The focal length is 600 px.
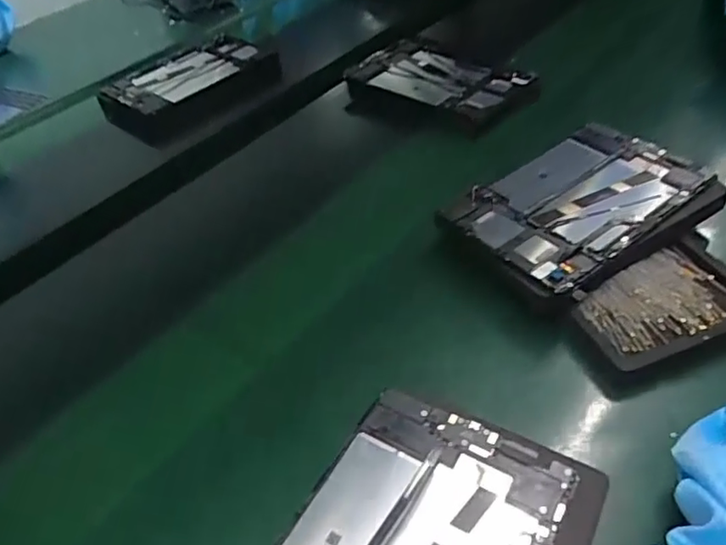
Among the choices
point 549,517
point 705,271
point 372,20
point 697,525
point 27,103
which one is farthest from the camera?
point 372,20

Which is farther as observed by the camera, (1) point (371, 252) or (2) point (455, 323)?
(1) point (371, 252)

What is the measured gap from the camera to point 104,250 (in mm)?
704

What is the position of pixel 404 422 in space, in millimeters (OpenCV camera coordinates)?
(31, 109, 434)

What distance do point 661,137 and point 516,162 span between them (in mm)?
307

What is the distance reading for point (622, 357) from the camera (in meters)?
0.471

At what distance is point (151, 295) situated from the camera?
729mm

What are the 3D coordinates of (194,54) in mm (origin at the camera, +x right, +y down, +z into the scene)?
(-272, -352, 965)

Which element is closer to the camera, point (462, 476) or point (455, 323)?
point (462, 476)

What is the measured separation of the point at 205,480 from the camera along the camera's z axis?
477 millimetres

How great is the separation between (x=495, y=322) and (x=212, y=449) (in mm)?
260

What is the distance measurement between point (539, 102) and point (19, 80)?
3.242 feet

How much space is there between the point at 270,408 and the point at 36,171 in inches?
34.66

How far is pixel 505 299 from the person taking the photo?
0.507m

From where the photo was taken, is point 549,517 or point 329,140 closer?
point 549,517

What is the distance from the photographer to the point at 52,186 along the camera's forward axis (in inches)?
46.14

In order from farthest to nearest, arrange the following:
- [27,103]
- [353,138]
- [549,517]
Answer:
[27,103]
[353,138]
[549,517]

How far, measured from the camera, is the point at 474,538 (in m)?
0.377

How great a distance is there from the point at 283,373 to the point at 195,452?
9.7 centimetres

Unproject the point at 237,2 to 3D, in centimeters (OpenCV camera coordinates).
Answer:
(-26.0, -55.9, 123.5)

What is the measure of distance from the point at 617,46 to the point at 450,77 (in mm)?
241

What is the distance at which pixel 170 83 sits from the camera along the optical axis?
2.940 feet

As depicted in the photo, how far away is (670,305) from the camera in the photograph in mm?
506
